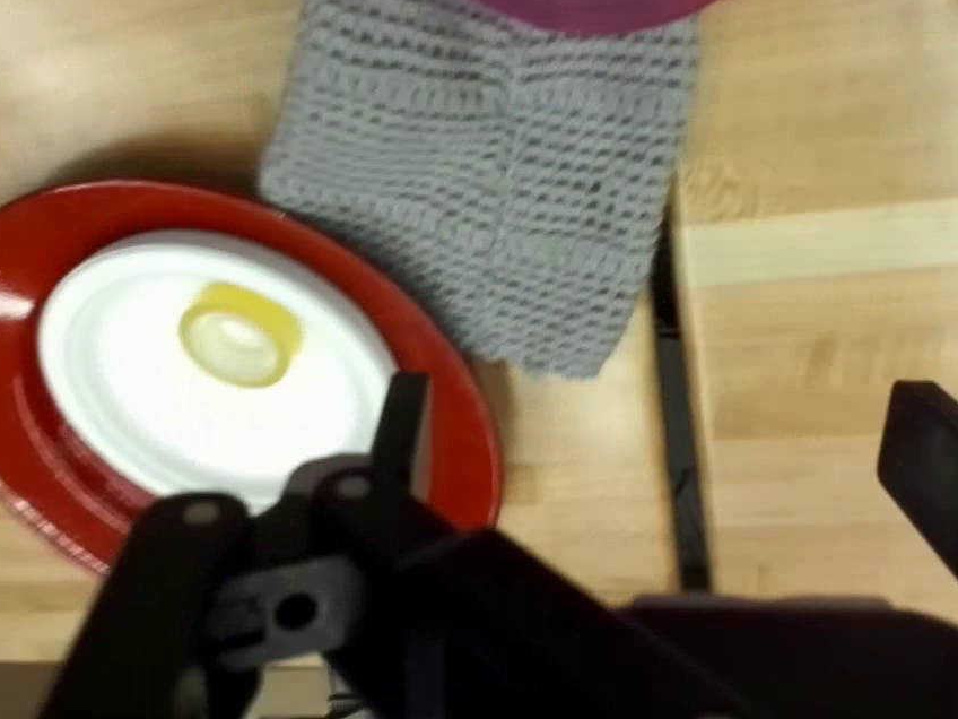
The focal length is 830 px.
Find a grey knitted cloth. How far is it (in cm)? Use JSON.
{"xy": [475, 149], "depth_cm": 27.7}
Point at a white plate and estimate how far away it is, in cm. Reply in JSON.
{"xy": [188, 432], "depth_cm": 36.3}
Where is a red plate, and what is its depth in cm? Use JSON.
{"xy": [52, 483], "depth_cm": 38.4}
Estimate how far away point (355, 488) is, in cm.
11.2
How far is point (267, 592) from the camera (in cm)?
10.9
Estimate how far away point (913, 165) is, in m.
0.285
